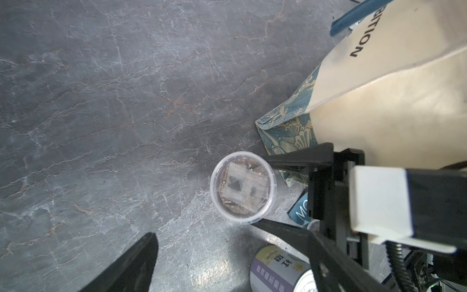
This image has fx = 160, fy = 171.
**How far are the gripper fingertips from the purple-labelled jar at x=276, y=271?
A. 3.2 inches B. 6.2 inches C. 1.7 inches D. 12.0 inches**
B. 6.2 inches

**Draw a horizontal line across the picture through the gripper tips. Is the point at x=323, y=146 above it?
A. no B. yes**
B. yes

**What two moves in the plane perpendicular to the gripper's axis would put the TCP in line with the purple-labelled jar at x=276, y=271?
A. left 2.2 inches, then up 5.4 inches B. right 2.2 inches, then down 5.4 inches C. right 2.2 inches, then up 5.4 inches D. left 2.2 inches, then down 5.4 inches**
B. right 2.2 inches, then down 5.4 inches

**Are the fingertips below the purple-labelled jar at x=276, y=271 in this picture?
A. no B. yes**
A. no

